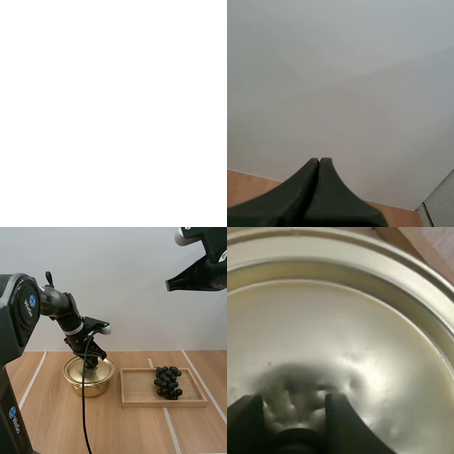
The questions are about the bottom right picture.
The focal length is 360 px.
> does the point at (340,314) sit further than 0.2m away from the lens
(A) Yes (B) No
B
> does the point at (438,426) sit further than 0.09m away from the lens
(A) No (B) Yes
B
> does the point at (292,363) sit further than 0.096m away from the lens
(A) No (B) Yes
B
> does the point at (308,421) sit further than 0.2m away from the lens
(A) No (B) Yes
A
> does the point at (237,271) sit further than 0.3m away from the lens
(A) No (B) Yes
A
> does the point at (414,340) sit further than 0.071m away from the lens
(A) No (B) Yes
B
